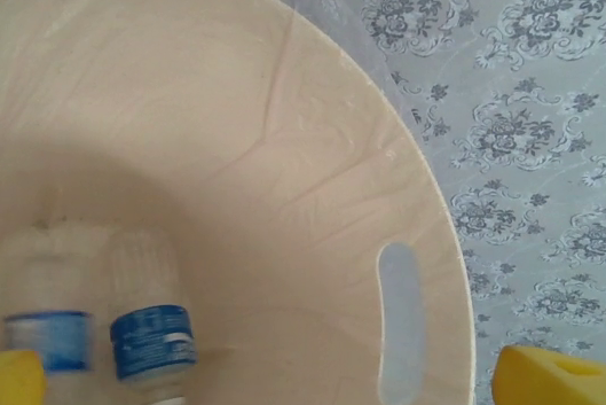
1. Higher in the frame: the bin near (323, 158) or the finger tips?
the bin near (323, 158)
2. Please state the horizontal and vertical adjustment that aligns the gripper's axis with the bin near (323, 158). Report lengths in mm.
right by 35 millimeters; down by 22 millimeters
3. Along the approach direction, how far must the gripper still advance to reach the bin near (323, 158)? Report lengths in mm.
192 millimeters
